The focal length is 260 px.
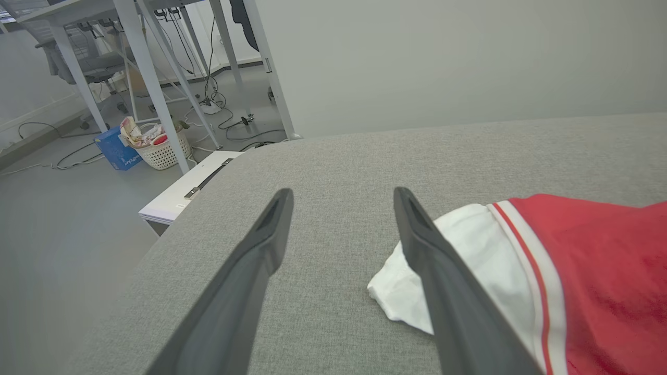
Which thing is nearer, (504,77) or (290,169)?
(290,169)

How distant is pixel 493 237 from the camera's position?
186 mm

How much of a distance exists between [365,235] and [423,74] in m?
0.457

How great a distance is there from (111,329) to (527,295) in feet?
1.129

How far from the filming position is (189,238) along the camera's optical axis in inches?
11.96

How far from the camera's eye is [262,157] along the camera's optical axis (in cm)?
43.5

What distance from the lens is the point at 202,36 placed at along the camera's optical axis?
2.547 m

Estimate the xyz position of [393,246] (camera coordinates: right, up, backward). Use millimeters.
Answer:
(55, -60, -229)

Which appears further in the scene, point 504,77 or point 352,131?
point 352,131

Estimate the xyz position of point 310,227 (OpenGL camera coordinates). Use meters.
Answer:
(-0.024, -0.051, -0.268)

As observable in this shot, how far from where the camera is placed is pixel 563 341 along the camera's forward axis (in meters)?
0.145

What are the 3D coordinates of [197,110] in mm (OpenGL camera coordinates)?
(-658, 333, -1228)

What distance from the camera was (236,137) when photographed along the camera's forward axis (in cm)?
142.2

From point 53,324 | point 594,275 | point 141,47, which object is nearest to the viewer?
point 594,275

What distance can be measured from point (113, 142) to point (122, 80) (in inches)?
50.20

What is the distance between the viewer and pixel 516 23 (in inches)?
18.27

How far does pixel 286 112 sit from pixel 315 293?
57.9 cm

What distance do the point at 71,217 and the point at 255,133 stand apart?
0.915 meters

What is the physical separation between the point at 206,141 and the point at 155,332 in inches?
53.94

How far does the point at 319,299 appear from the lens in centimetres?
20.6

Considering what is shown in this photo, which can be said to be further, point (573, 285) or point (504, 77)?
point (504, 77)

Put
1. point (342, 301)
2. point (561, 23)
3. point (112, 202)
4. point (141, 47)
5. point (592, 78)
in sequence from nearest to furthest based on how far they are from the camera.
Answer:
point (342, 301) → point (561, 23) → point (592, 78) → point (141, 47) → point (112, 202)

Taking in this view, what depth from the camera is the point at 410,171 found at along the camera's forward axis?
1.015ft
